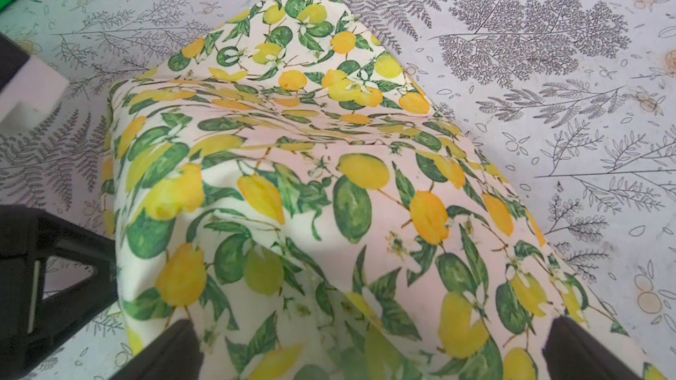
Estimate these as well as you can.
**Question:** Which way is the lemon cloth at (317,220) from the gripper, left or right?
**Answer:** left

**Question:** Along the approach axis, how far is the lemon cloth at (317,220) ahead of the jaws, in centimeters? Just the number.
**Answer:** 4.2

